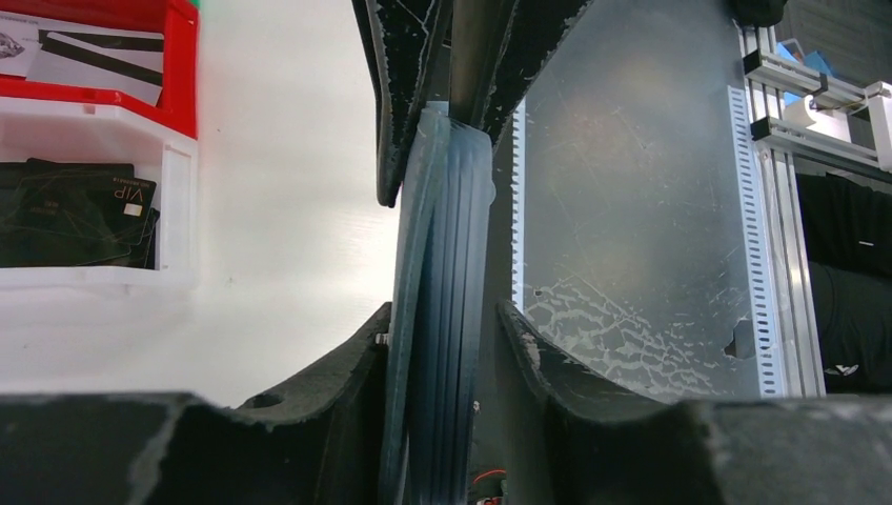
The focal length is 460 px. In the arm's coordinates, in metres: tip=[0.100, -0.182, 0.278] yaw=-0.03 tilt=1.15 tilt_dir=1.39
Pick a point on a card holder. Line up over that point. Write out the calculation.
Card holder: at (447, 242)
Going straight down, the gripper lands at: (352, 345)
Error right in the picture ~ -0.020 m (measured parallel to the ground, though from here the point appears right of the landing spot)
Error up in the picture ~ 0.004 m
Picture right, in the arm's axes = (cos(yaw), sin(yaw)) = (cos(-0.03), sin(-0.03)) = (1.000, -0.030)
Picture up, in the arm's axes = (-sin(yaw), cos(yaw)) = (0.030, 1.000)
Move = error right * picture right + error up * picture up = -0.020 * (1.000, -0.030) + 0.004 * (0.030, 1.000) = (-0.020, 0.005) m
Target = tip + move = (0.100, -0.182) + (-0.020, 0.005) = (0.080, -0.177) m
Distance to move = sqrt((-0.020)**2 + 0.005**2) = 0.021 m
Already lined up (within 0.02 m)? 0.021 >= 0.02, so no
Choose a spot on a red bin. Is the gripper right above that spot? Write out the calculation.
Red bin: at (179, 74)
Going straight down, the gripper lands at: (352, 345)
Error right in the picture ~ -0.150 m
Error up in the picture ~ 0.207 m
Picture right, in the arm's axes = (cos(yaw), sin(yaw)) = (cos(-0.03), sin(-0.03)) = (1.000, -0.030)
Picture up, in the arm's axes = (-sin(yaw), cos(yaw)) = (0.030, 1.000)
Move = error right * picture right + error up * picture up = -0.150 * (1.000, -0.030) + 0.207 * (0.030, 1.000) = (-0.144, 0.211) m
Target = tip + move = (0.100, -0.182) + (-0.144, 0.211) = (-0.044, 0.029) m
Distance to move = sqrt((-0.144)**2 + 0.211**2) = 0.255 m
Lined up (within 0.02 m)? 0.255 >= 0.02, so no
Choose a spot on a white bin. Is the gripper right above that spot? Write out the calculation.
White bin: at (174, 179)
Going straight down, the gripper lands at: (352, 345)
Error right in the picture ~ -0.144 m
Error up in the picture ~ 0.119 m
Picture right, in the arm's axes = (cos(yaw), sin(yaw)) = (cos(-0.03), sin(-0.03)) = (1.000, -0.030)
Picture up, in the arm's axes = (-sin(yaw), cos(yaw)) = (0.030, 1.000)
Move = error right * picture right + error up * picture up = -0.144 * (1.000, -0.030) + 0.119 * (0.030, 1.000) = (-0.140, 0.123) m
Target = tip + move = (0.100, -0.182) + (-0.140, 0.123) = (-0.040, -0.059) m
Distance to move = sqrt((-0.140)**2 + 0.123**2) = 0.186 m
Lined up (within 0.02 m)? 0.186 >= 0.02, so no
